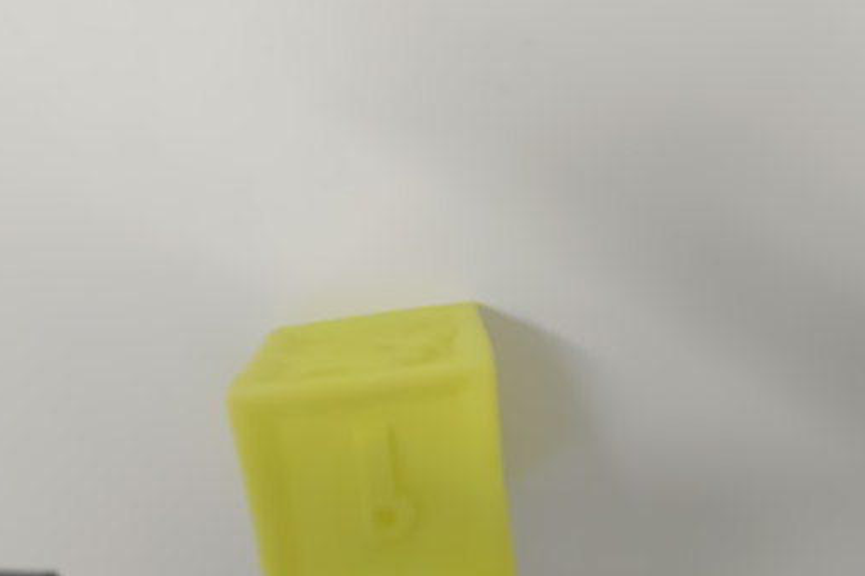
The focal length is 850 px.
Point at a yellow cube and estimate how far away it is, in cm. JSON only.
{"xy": [364, 416], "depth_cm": 17.0}
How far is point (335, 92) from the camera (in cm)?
20.1
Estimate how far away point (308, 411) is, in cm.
16.9
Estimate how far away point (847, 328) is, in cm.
21.8
